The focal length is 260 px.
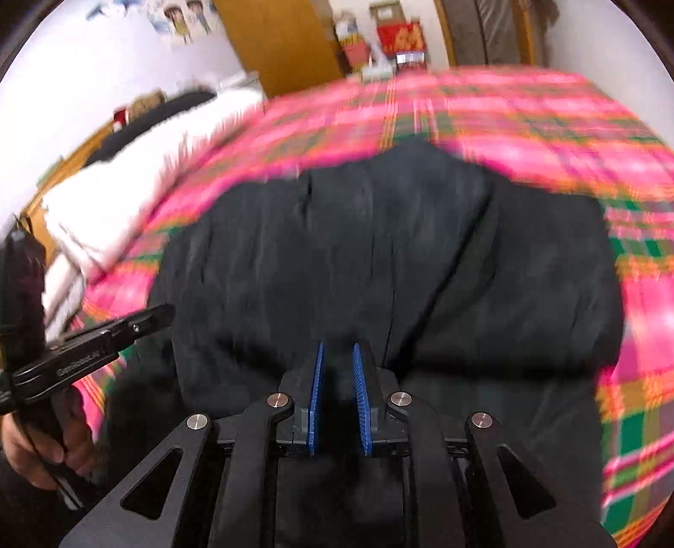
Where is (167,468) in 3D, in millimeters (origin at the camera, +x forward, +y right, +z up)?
(45, -46, -53)

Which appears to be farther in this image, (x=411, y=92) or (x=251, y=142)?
(x=251, y=142)

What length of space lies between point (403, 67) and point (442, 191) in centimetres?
242.6

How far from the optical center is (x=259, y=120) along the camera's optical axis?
847mm

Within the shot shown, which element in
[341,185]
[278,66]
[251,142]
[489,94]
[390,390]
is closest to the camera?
[390,390]

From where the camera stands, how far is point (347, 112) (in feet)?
1.899

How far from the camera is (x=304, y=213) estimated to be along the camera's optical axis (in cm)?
18.4

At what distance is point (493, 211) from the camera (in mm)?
133

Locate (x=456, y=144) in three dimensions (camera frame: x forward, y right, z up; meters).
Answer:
(0.343, 0.185, 0.202)

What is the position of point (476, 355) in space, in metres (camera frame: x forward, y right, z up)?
(0.118, 0.073, -0.042)

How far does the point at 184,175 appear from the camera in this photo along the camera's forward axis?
2.363 feet

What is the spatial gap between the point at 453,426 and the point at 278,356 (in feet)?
0.371

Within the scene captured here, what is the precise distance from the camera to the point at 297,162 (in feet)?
1.497

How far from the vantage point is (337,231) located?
167 millimetres

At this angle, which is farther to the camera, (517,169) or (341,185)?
(517,169)

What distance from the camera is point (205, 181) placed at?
0.590 m

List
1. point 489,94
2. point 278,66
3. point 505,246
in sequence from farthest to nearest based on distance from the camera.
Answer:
1. point 278,66
2. point 489,94
3. point 505,246

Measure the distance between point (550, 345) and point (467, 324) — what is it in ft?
0.163

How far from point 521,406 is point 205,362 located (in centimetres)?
20.8

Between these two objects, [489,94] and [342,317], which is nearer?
[342,317]

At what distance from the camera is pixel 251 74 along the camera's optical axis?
123.4cm

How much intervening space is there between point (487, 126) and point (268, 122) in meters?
0.710

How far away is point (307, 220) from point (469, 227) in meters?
0.106
